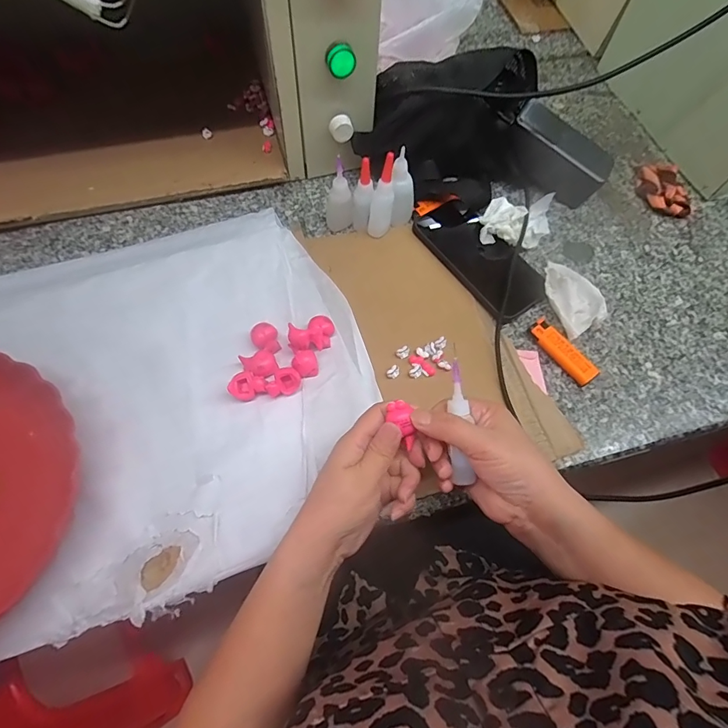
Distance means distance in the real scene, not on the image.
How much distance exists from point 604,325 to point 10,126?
752 mm

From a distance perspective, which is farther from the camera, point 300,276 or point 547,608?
point 300,276

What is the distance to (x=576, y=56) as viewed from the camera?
686 mm

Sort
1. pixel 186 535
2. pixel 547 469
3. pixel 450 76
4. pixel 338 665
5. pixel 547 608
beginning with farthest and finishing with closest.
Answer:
pixel 450 76 > pixel 338 665 > pixel 186 535 > pixel 547 469 > pixel 547 608

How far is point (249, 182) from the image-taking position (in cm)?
50.9

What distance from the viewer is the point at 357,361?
0.418 metres

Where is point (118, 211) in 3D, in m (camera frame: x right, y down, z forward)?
(-0.289, -0.180, 0.496)

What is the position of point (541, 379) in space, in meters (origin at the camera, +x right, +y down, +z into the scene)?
(0.183, 0.016, 0.434)

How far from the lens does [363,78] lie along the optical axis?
445 mm

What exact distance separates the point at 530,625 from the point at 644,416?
0.927 feet

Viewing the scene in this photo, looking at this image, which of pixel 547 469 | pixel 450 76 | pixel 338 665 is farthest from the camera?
pixel 450 76

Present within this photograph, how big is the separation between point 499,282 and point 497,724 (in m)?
0.425

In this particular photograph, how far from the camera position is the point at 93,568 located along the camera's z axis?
0.331 meters

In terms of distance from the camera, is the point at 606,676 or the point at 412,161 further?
the point at 412,161

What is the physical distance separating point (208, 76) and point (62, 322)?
42.7 centimetres

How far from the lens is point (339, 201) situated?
1.541ft

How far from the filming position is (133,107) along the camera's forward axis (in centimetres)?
59.6

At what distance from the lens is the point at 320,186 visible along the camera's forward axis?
20.98 inches

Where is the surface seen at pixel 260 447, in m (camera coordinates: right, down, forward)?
(-0.093, 0.075, 0.378)

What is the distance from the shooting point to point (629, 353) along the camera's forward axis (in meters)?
0.454

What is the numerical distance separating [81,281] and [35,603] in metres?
0.298

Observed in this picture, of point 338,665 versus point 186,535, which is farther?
point 338,665

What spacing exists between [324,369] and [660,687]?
31.2 centimetres
